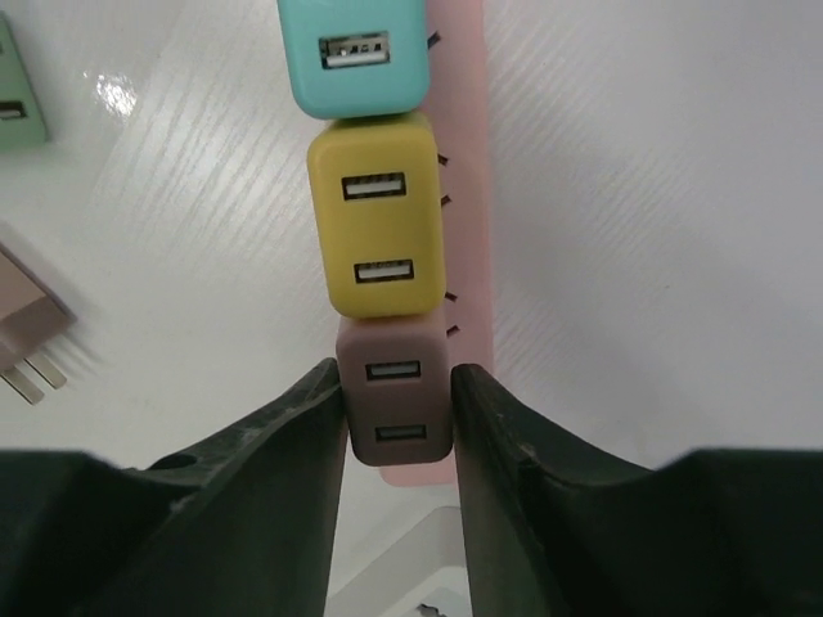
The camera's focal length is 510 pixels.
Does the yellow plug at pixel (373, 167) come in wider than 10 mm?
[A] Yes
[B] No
[A]

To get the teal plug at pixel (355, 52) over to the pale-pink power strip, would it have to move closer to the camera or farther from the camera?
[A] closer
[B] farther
[B]

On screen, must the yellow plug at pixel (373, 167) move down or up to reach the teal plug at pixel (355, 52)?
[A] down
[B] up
[B]

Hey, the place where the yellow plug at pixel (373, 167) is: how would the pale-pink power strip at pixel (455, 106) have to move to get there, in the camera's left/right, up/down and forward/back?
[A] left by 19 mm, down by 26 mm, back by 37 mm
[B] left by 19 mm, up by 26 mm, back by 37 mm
[A]

